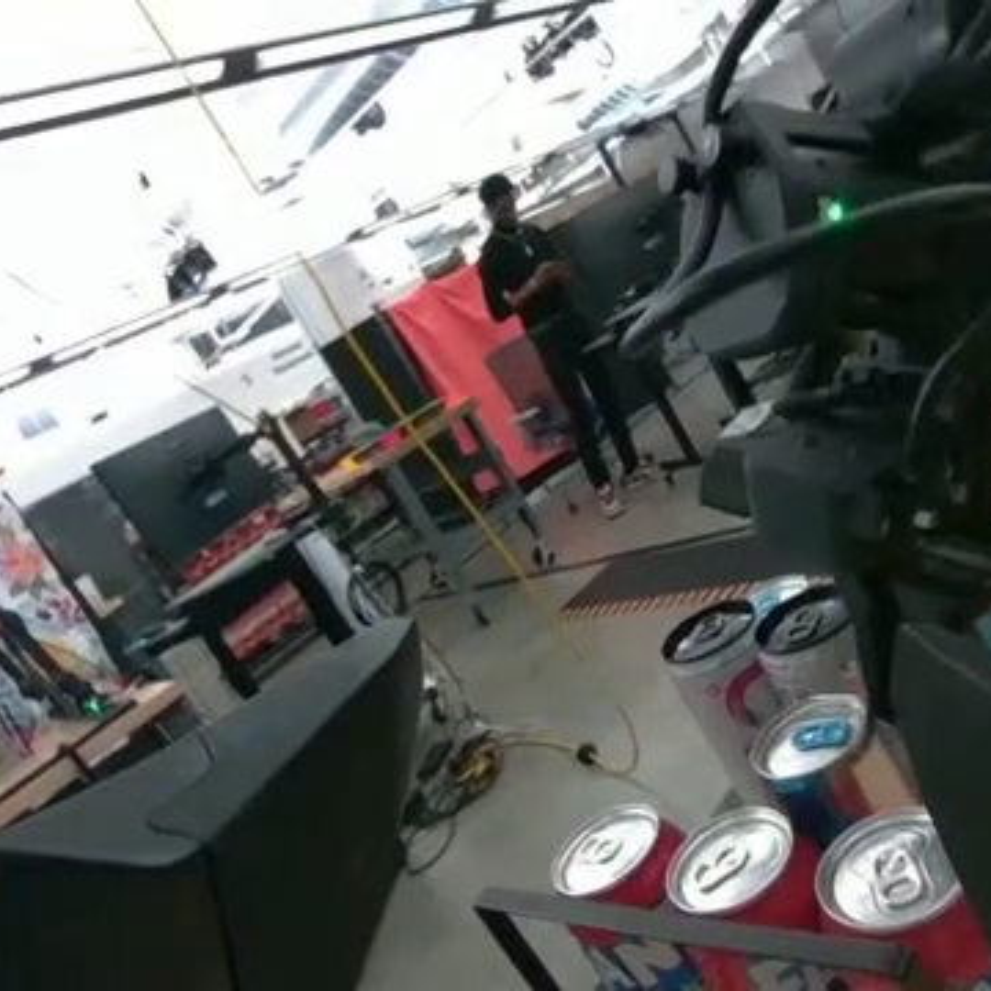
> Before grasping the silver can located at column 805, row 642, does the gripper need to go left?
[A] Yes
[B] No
B
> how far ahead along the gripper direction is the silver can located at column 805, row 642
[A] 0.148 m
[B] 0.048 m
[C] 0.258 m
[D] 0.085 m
C
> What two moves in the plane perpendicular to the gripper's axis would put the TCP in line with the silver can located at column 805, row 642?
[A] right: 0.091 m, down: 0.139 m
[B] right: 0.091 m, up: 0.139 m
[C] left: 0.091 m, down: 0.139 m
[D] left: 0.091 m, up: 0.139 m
A
